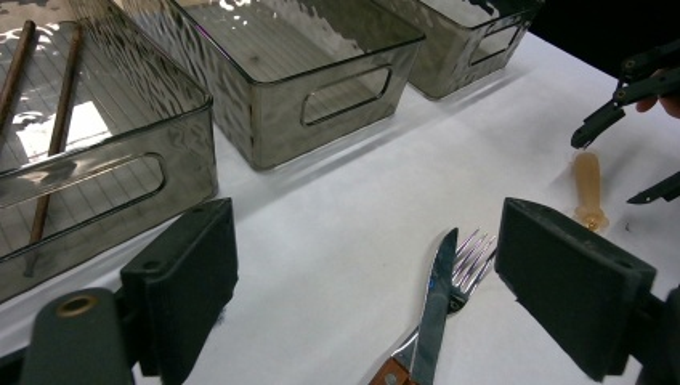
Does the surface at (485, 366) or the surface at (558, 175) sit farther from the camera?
surface at (558, 175)
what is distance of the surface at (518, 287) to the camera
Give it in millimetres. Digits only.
89
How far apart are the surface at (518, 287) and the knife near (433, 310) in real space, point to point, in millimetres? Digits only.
123
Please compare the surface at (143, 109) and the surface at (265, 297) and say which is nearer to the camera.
surface at (265, 297)
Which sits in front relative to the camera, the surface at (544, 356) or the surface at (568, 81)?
surface at (544, 356)
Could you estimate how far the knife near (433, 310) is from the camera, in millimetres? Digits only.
203
